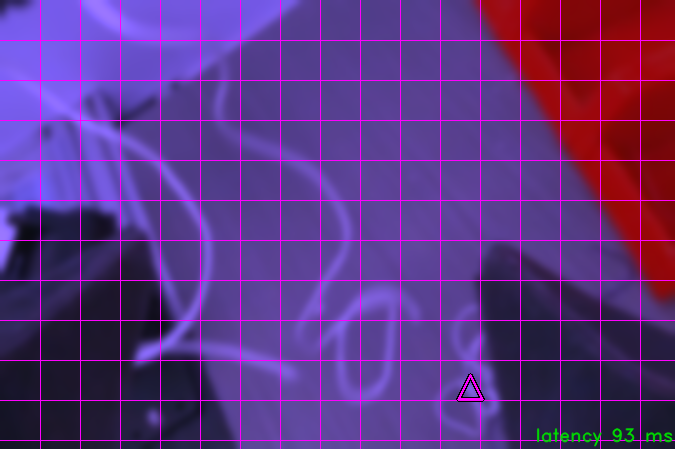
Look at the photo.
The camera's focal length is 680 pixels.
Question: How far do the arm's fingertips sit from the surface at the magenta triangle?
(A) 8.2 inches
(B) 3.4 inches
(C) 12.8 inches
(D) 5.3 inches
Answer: C

